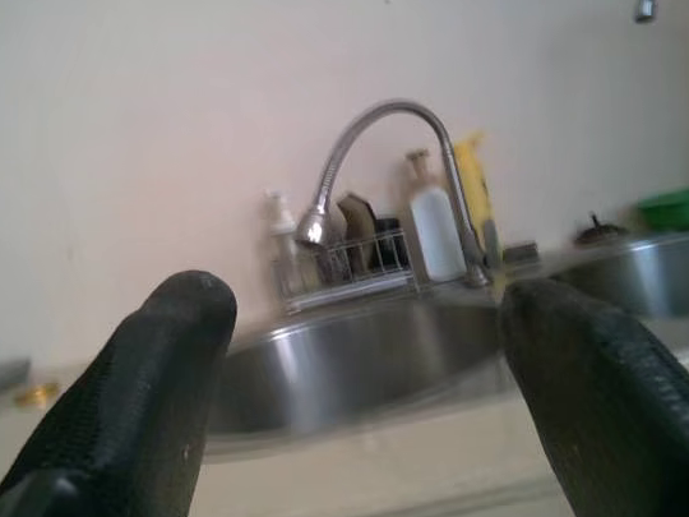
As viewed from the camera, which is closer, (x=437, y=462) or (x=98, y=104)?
(x=437, y=462)

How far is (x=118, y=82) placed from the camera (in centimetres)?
82.2

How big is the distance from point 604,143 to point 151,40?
2.439 ft

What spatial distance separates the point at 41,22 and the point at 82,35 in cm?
7.1

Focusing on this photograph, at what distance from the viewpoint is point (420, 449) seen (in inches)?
11.85

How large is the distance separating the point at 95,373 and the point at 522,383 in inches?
2.97

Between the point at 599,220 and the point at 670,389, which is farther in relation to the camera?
the point at 599,220

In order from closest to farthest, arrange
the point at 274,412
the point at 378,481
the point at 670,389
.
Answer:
the point at 670,389 < the point at 378,481 < the point at 274,412

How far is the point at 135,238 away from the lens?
829 mm

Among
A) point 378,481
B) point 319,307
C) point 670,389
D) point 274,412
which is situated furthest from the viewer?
point 319,307

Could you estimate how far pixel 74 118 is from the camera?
2.704ft

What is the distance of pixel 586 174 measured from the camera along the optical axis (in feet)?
2.731

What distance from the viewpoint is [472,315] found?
24.73 inches

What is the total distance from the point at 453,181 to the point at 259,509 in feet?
1.680

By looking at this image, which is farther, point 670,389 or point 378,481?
point 378,481

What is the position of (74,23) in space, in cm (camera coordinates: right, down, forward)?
(-43.6, -37.9, 82.1)

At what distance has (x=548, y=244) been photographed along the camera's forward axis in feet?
2.736

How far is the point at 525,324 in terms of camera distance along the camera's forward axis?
9.4 cm

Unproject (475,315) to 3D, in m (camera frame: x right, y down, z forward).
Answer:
(0.155, 0.069, 0.626)

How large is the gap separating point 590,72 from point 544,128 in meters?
0.118

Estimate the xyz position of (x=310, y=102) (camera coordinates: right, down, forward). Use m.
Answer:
(-0.053, -0.245, 0.817)

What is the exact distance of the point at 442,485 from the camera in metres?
0.270

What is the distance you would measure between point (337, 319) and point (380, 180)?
23.9cm
